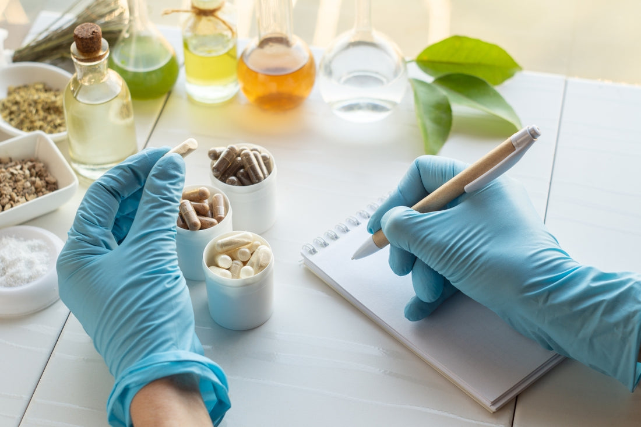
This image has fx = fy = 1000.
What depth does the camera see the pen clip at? 0.603 m
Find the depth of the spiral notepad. 0.631 m
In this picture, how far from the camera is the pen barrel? 0.619 m
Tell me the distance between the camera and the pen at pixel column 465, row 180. 0.619 m
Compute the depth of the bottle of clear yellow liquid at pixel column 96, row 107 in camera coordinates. 0.710 m
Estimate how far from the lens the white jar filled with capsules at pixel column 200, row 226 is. 0.649 m
